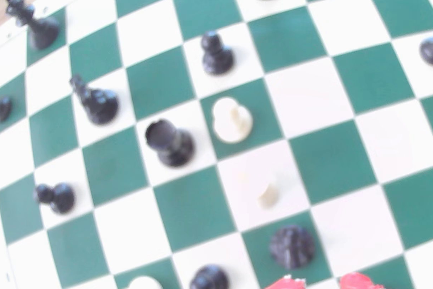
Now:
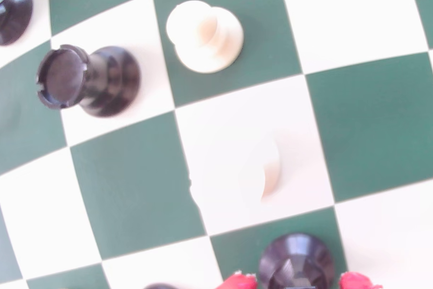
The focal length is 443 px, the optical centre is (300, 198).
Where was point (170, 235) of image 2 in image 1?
[216, 234]
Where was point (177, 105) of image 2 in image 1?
[218, 161]
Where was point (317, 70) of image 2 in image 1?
[293, 136]
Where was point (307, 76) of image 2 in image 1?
[288, 140]
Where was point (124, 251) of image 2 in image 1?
[187, 247]
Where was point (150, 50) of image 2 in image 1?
[199, 129]
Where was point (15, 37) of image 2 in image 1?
[107, 122]
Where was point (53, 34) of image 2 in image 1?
[137, 120]
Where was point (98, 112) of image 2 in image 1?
[170, 166]
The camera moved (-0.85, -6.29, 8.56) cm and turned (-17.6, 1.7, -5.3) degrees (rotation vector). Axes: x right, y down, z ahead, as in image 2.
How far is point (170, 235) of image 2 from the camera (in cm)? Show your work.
Match in image 1: (216, 234)
Lens distortion: too large to triangulate
Depth ≈ 12.4 cm
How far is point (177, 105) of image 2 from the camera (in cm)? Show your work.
Match in image 1: (218, 161)
Lens distortion: too large to triangulate
Depth ≈ 11.7 cm
